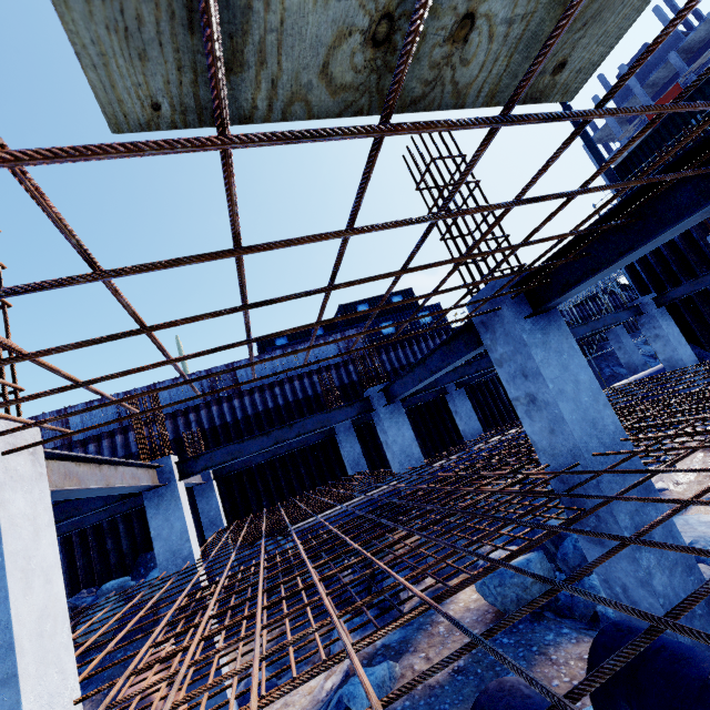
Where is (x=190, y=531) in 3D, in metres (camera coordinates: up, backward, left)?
(-3.39, -6.79, 3.15)

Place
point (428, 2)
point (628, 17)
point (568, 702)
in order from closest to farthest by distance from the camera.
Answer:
1. point (428, 2)
2. point (568, 702)
3. point (628, 17)

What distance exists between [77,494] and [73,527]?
362 inches

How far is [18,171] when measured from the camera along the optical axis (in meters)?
0.79

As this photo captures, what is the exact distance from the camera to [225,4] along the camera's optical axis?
2.54 feet

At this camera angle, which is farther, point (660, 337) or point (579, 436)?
point (660, 337)

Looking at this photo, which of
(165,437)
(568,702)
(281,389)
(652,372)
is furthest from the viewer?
(281,389)

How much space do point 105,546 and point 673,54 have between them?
67.6m

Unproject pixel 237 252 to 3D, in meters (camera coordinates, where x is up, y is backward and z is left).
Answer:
(0.37, -1.29, 0.42)

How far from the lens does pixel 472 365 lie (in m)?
9.59

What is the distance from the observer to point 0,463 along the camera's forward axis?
2396 millimetres

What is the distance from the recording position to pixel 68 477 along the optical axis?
3.76 metres

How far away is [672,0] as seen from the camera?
4516cm

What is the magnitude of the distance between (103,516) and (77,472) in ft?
29.2

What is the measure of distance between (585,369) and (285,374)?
17.9 meters

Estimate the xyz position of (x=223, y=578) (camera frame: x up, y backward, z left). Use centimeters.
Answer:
(-260, -414, 153)

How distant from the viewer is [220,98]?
800mm

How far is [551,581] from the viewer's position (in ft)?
5.26

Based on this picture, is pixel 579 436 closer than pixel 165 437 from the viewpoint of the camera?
Yes

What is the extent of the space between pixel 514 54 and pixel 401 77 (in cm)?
54

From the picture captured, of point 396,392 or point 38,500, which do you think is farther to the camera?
point 396,392

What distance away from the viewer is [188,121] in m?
0.98

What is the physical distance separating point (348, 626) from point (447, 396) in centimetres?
933
